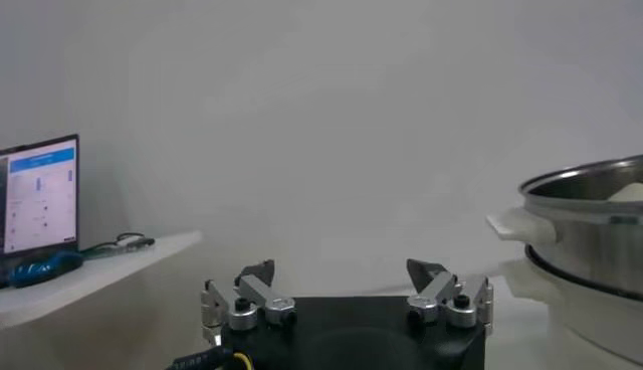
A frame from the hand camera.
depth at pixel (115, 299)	83.3 centimetres
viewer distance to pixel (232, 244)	76.7 centimetres
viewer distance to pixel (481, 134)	65.7 centimetres
